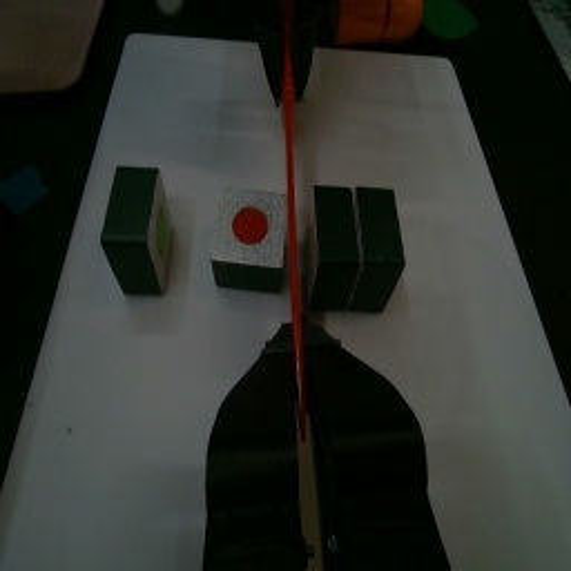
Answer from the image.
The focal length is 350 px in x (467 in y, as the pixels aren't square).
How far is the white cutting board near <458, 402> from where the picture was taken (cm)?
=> About 16.2 cm.
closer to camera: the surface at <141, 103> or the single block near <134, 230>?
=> The single block near <134, 230>.
